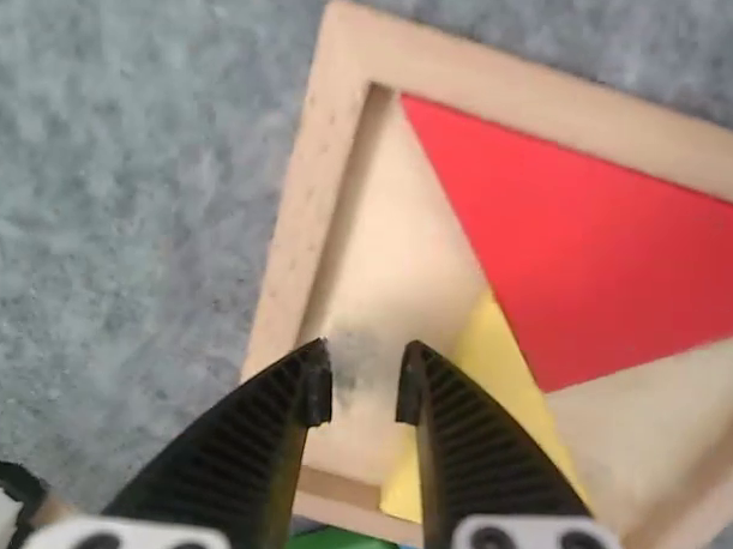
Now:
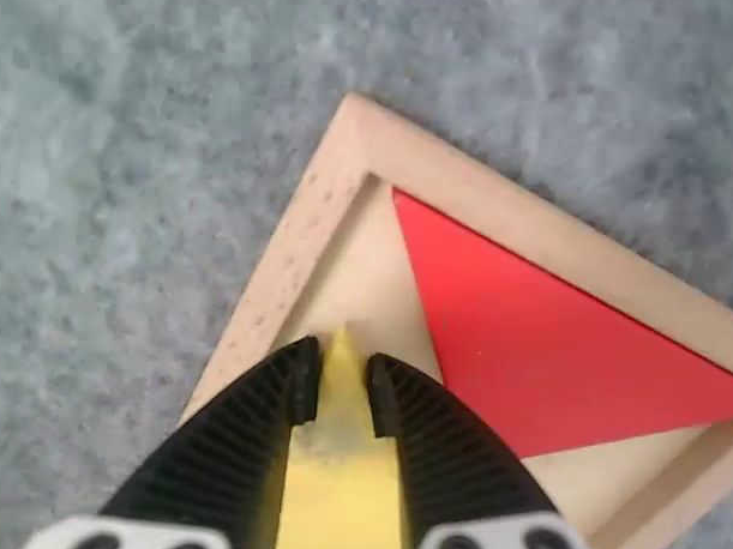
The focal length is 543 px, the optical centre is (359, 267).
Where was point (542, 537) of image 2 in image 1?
on the gripper
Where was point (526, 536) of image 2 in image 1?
on the gripper
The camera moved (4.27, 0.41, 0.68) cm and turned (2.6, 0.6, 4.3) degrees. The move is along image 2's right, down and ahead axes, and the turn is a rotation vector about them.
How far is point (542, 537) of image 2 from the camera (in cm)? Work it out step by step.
Match in image 1: it moves with the camera, so can't triangulate
Estimated depth ≈ 7.6 cm
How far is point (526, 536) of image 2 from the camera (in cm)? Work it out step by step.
Match in image 1: it moves with the camera, so can't triangulate
Estimated depth ≈ 7.5 cm
